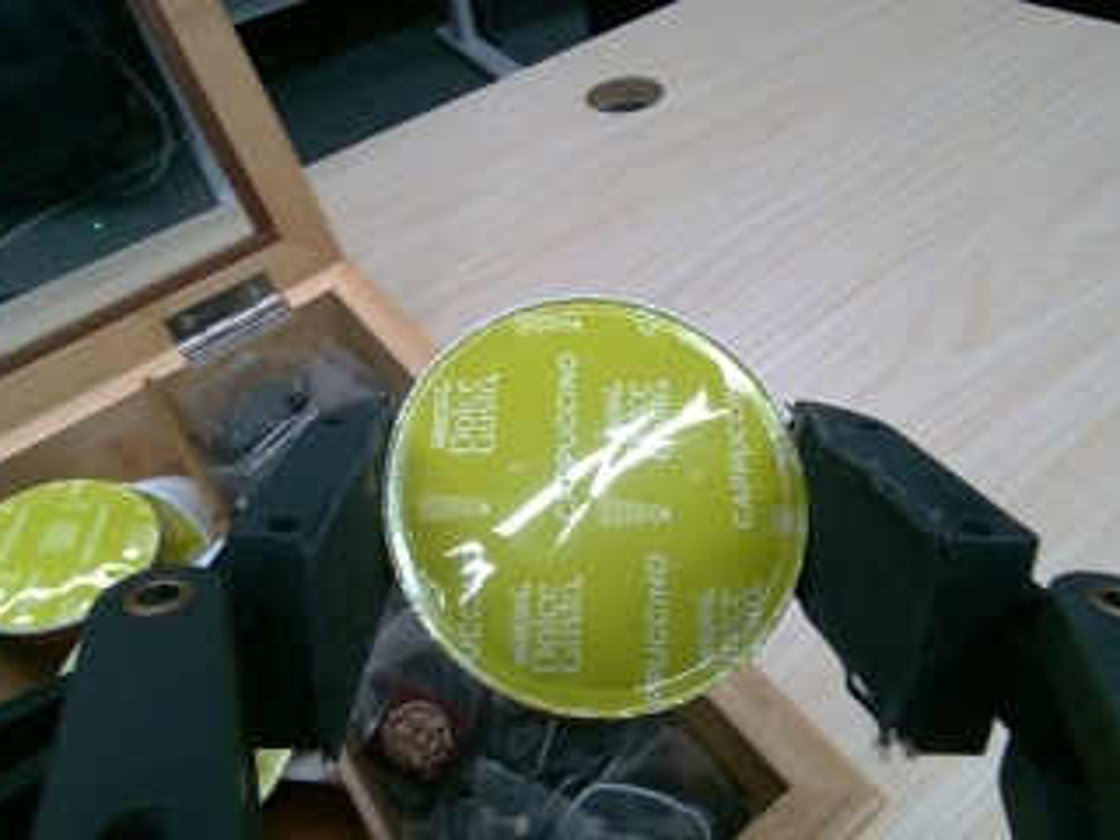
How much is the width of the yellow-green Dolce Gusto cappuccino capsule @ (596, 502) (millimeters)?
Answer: 49 mm
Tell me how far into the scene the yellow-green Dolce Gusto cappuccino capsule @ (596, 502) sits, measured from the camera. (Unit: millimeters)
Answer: 86 mm
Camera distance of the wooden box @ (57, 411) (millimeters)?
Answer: 244 mm
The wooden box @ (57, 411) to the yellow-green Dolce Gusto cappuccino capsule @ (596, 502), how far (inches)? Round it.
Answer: 9 in
